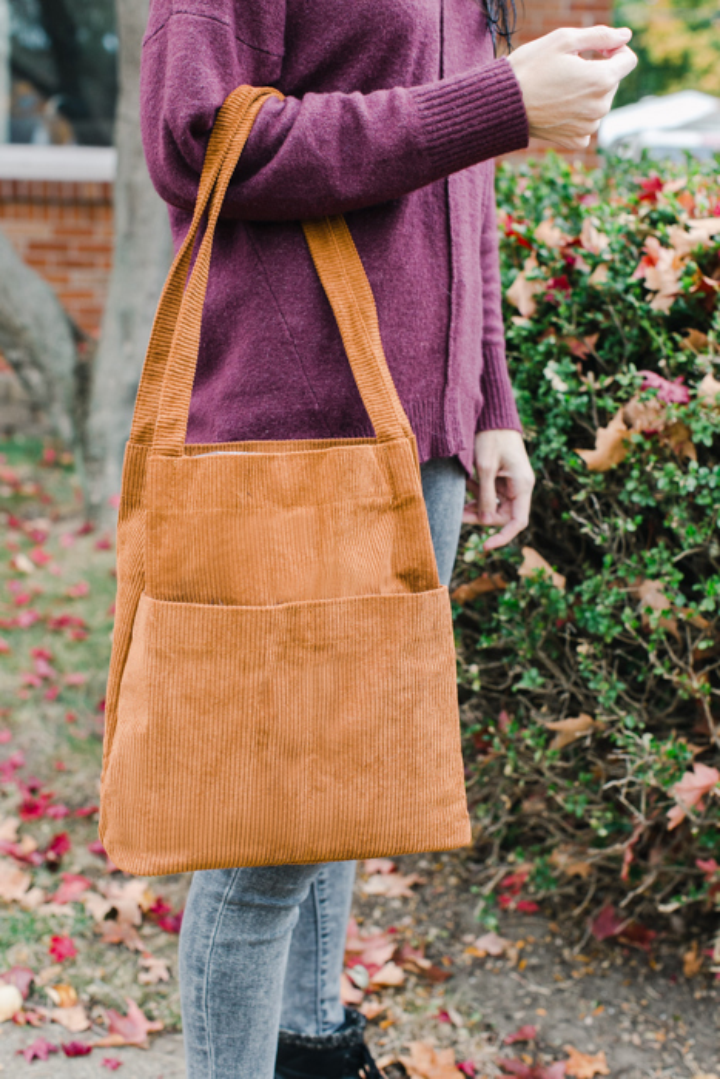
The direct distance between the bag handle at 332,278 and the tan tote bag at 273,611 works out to one foot.
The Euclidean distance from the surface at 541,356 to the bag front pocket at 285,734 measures three feet.
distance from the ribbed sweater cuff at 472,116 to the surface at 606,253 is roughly two feet
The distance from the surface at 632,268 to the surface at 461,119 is two feet.
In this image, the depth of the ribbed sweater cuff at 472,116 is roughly four feet.
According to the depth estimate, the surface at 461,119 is four feet from the camera.
